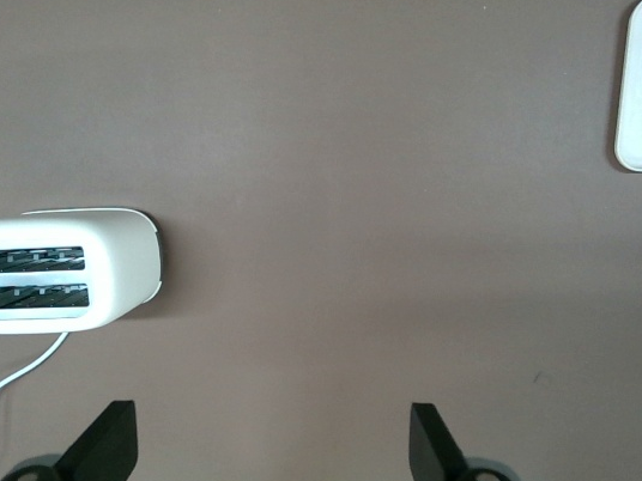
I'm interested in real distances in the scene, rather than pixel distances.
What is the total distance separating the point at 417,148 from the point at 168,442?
1.852 feet

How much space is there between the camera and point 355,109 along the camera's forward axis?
627 mm

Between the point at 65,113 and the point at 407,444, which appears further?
the point at 407,444

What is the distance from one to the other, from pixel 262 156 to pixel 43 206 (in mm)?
321

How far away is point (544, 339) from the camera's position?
66.7 cm

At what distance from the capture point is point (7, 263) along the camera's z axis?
21.13 inches

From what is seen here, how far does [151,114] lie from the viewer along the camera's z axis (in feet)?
2.052

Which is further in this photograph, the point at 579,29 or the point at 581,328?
the point at 581,328

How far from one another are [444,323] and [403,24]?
0.408m

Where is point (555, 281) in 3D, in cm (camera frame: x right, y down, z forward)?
(32.6, 5.8, 65.7)

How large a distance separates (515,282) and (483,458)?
271 millimetres

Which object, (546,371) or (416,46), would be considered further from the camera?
(546,371)

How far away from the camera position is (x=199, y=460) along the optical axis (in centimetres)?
68.9

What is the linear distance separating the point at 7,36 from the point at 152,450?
62.4 cm

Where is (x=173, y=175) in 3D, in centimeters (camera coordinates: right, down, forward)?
(-20.5, -9.0, 63.6)

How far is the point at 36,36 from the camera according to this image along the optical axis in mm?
611

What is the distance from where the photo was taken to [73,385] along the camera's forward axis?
67.4cm

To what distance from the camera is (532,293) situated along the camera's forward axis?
659 mm

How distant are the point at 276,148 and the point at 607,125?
44.1 centimetres

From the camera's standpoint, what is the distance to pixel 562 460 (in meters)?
0.691

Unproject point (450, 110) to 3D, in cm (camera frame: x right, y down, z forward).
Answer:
(17.2, -17.2, 62.7)
